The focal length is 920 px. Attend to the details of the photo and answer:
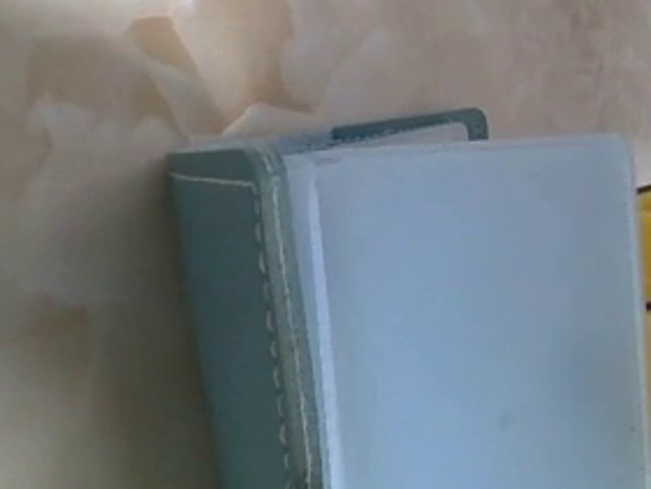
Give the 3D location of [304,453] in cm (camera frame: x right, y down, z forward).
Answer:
(-0.2, 2.3, 10.1)

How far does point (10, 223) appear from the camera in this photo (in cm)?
12.4

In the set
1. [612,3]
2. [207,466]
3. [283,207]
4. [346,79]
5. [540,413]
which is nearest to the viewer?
[283,207]

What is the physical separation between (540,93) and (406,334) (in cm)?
16.7

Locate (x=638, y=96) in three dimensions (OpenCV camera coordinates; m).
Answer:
(0.109, -0.052, 0.321)

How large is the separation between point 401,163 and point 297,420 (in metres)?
0.032

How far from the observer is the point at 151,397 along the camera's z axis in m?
0.145

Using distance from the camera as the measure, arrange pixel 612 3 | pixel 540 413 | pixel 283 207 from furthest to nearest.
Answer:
pixel 612 3 > pixel 540 413 > pixel 283 207

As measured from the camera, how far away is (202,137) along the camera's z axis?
15.3 cm

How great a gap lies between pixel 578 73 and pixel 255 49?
146 mm

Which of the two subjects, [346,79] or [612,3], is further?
[612,3]

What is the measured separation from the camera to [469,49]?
224 mm

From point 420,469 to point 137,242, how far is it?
5.9 cm

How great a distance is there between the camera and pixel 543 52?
259 millimetres

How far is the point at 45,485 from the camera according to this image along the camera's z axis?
0.425 feet

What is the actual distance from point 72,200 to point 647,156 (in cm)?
24.9

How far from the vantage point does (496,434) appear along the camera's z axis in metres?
0.117

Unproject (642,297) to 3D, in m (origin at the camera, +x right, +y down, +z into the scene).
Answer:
(0.045, 0.008, 0.130)

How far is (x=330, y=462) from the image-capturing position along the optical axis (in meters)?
0.101

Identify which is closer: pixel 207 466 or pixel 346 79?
pixel 207 466

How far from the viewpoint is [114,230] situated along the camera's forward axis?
0.139m

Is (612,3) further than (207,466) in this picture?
Yes

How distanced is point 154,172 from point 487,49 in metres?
0.117
